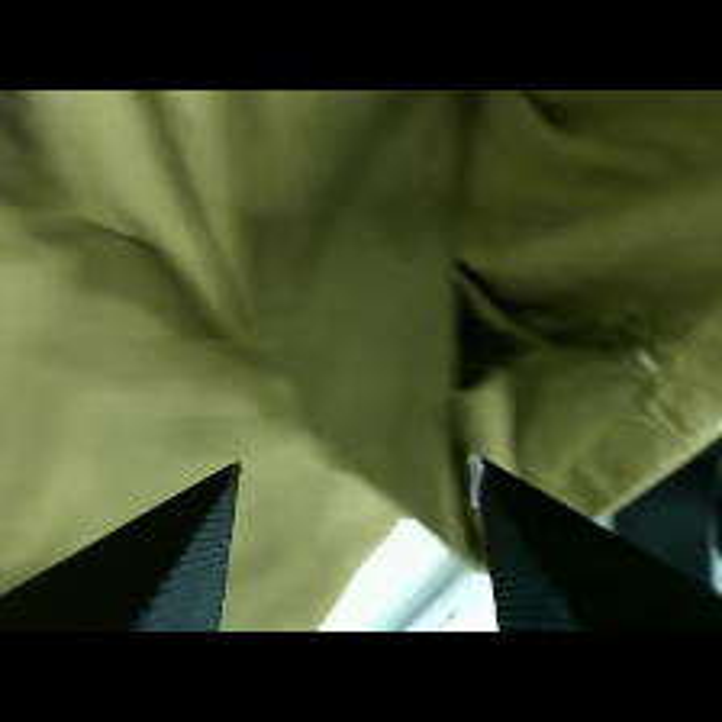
the point at column 246, row 162 depth (from camera) - 10.1 inches.
the point at column 85, row 330 depth (from camera) - 9.8 inches.
the point at column 30, row 372 depth (from camera) - 9.3 inches.
the point at column 49, row 149 depth (from camera) - 8.3 inches.
the point at column 330, row 230 depth (from camera) - 11.7 inches.
the point at column 43, row 497 depth (from camera) - 9.7 inches.
the point at column 178, row 456 distance from lens - 11.1 inches.
